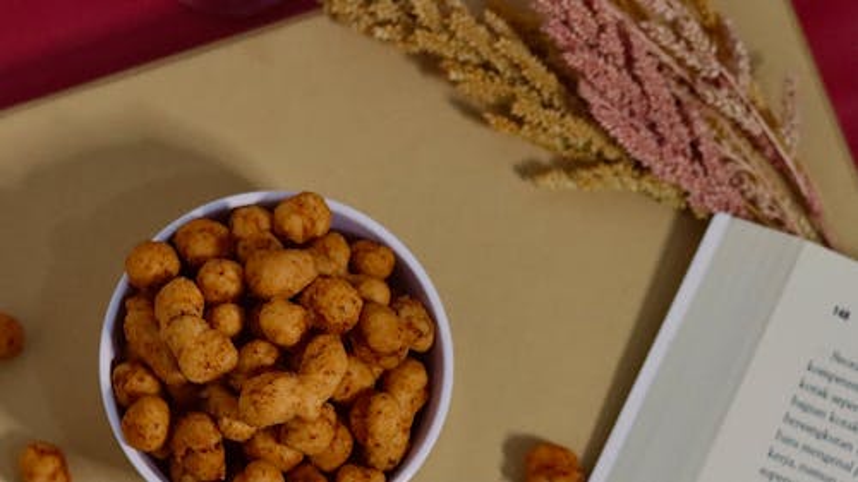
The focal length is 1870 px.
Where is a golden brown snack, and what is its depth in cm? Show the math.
Location: (151, 345)
Edges: (129, 311), (177, 385)
Apparent size = √((177 - 129)² + (385 - 311)²) = 88 px
True size ≈ 2.5 cm
Distance = focal length · true size / apparent size = 1870 · 2.5 / 88 = 53.1 cm
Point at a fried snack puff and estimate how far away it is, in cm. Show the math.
Location: (321, 373)
Edges: (308, 419), (332, 335)
Apparent size = √((332 - 308)² + (419 - 335)²) = 87 px
True size ≈ 2.4 cm
Distance = focal length · true size / apparent size = 1870 · 2.4 / 87 = 51.6 cm
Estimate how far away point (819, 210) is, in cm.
61.0
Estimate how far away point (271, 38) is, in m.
0.61
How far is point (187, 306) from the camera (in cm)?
51.5
